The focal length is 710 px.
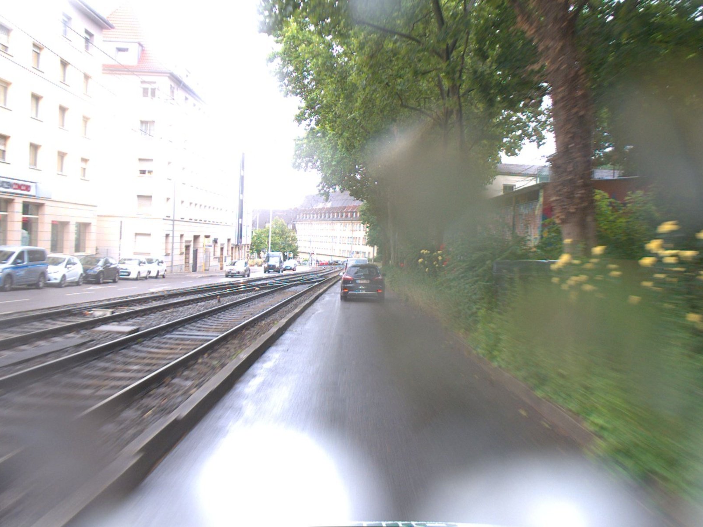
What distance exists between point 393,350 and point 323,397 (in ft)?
16.6

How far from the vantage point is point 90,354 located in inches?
483

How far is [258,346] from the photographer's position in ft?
43.5

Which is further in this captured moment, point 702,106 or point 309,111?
point 309,111

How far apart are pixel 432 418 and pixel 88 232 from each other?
47.5 meters

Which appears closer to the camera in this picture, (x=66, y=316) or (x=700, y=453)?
(x=700, y=453)

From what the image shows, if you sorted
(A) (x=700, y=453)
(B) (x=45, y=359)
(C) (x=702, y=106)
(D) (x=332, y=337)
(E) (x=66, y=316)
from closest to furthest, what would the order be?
1. (A) (x=700, y=453)
2. (B) (x=45, y=359)
3. (D) (x=332, y=337)
4. (E) (x=66, y=316)
5. (C) (x=702, y=106)

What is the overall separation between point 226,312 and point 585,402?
1603 cm

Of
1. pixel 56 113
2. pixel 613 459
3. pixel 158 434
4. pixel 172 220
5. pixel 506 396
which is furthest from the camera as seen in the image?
pixel 172 220

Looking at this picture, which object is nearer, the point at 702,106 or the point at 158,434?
the point at 158,434

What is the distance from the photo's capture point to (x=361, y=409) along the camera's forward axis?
8.50 m

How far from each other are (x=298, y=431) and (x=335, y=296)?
23.8m

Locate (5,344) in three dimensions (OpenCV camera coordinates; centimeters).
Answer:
(-663, 147, 1370)

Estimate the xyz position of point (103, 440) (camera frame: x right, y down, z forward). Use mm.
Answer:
(-2389, 1626, 6876)

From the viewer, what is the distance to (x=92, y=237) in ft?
168

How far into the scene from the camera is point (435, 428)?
7488 millimetres

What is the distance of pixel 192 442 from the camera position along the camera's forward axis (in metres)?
6.51

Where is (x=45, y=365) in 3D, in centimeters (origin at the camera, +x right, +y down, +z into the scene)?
(-460, 146, 1076)

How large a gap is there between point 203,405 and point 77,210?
145 ft

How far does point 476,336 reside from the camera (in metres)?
12.4

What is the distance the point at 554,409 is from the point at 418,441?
5.23 feet

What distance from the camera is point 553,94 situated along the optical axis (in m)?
11.1

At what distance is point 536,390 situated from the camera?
8026 mm
